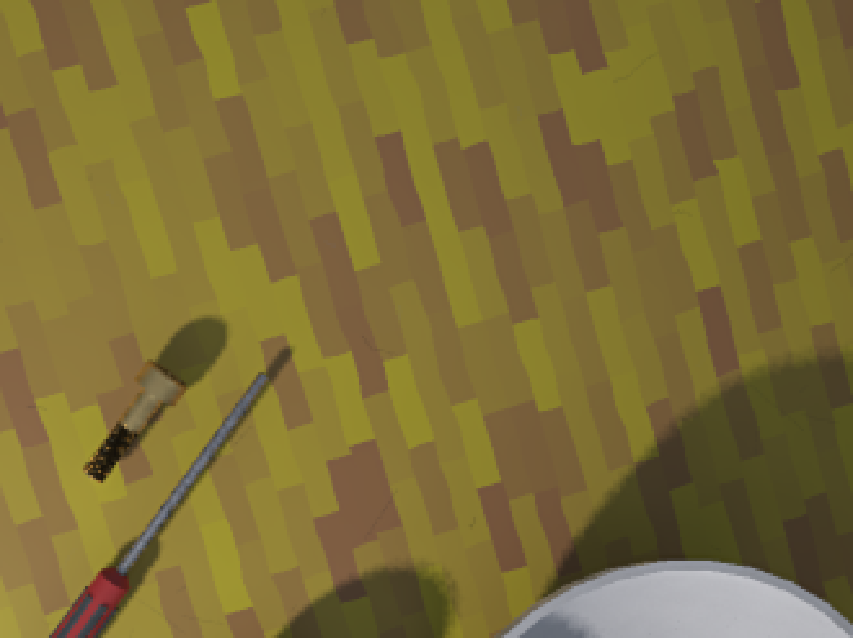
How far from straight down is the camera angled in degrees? 10
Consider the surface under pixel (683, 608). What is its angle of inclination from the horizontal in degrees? 43
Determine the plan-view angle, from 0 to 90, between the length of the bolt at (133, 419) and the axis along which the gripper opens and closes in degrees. 54
